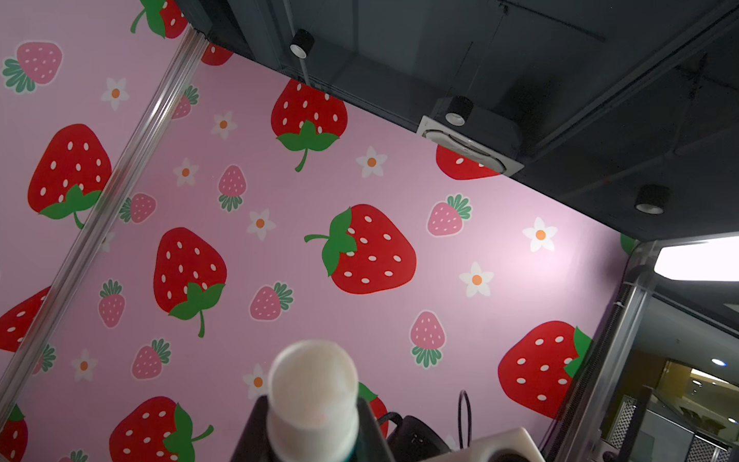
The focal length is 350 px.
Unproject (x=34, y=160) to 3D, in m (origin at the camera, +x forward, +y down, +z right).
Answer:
(0.530, -0.116, -0.592)

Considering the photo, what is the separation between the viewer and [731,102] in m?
2.30

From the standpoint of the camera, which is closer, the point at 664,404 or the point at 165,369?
the point at 664,404

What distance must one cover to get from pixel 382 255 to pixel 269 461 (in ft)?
2.02

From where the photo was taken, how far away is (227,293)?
0.68 meters

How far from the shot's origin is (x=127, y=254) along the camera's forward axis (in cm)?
68.3

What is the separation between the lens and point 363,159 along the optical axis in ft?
2.32

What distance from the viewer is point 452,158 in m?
0.71

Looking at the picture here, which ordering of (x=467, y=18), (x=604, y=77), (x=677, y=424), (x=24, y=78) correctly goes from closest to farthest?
(x=24, y=78) < (x=677, y=424) < (x=604, y=77) < (x=467, y=18)

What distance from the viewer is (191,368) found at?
659 millimetres

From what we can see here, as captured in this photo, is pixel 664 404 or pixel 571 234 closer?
pixel 664 404

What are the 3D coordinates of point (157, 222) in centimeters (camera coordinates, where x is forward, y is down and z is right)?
(69.2, -1.6, -46.1)

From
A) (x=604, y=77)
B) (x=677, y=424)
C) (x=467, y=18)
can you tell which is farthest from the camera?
(x=467, y=18)

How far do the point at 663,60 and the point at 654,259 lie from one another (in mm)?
1920

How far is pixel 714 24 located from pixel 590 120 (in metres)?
0.80

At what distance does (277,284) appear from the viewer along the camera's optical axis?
2.226 ft

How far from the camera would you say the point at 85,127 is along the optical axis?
59.3cm

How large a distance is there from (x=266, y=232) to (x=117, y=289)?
34.1 cm

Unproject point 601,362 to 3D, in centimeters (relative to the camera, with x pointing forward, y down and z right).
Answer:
(65.8, 20.8, 38.8)

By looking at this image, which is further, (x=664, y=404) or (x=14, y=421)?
(x=14, y=421)

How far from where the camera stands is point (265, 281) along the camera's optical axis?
26.73 inches

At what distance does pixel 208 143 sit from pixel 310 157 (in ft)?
0.76

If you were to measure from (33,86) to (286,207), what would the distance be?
462 millimetres
